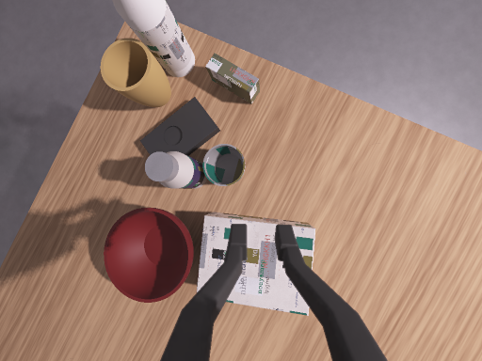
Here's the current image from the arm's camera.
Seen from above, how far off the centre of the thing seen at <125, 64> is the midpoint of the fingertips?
9.3 inches

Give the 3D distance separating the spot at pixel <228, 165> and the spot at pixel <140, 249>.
6.9 inches

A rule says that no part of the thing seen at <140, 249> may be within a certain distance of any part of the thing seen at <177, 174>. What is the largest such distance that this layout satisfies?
1.3 inches

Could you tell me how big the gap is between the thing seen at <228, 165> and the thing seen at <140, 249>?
2.5 inches

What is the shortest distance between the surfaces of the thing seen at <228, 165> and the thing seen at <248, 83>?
2.8 inches

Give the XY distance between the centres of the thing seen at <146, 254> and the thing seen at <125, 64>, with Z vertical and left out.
9.0 inches

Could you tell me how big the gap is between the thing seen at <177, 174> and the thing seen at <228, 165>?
0.2 inches

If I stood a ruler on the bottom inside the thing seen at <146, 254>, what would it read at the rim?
1.7 inches

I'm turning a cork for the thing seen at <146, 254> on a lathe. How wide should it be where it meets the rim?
4.3 inches

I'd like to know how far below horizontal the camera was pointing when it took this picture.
82 deg

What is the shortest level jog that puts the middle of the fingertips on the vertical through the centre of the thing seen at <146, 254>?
6.1 inches

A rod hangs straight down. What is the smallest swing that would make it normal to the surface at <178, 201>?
0 deg

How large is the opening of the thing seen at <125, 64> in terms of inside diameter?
2.2 inches

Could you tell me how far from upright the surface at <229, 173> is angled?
90 deg

